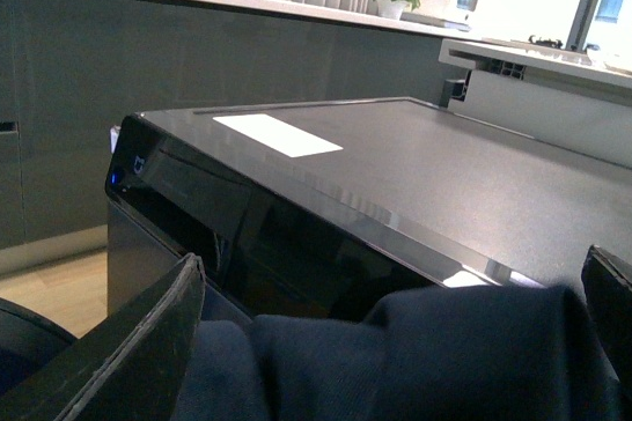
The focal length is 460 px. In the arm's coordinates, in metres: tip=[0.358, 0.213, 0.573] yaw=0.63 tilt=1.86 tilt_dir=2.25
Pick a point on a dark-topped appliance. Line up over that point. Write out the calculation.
Dark-topped appliance: pixel (460, 164)
Spot straight below the gripper: (348, 404)
Gap right in the image ≈ 0.135 m
Gap up in the image ≈ 0.410 m
Image right, in the arm's axes = (cos(yaw), sin(yaw)) = (cos(0.63), sin(0.63)) = (0.808, 0.589)
Image up, in the arm's axes = (-sin(yaw), cos(yaw)) = (-0.589, 0.808)
Move = gap right * image right + gap up * image up = 0.135 * (0.808, 0.589) + 0.410 * (-0.589, 0.808) = (-0.132, 0.411) m
Target = tip + move = (0.358, 0.213) + (-0.132, 0.411) = (0.226, 0.624) m
Distance to move = sqrt((-0.132)^2 + 0.411^2) = 0.432 m
Lined up before moving (within 0.02 m)? 0.432 >= 0.02, so no
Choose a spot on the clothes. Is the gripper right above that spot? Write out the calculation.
Clothes: pixel (436, 360)
Spot straight below the gripper: (348, 404)
Gap right in the image ≈ 0.017 m
Gap up in the image ≈ 0.000 m
Image right, in the arm's axes = (cos(yaw), sin(yaw)) = (cos(0.63), sin(0.63)) = (0.808, 0.589)
Image up, in the arm's axes = (-sin(yaw), cos(yaw)) = (-0.589, 0.808)
Move = gap right * image right + gap up * image up = 0.017 * (0.808, 0.589) + 0.000 * (-0.589, 0.808) = (0.014, 0.010) m
Target = tip + move = (0.358, 0.213) + (0.014, 0.010) = (0.372, 0.223) m
Distance to move = sqrt(0.014^2 + 0.010^2) = 0.017 m
Lined up (within 0.02 m)? 0.017 < 0.02, so yes
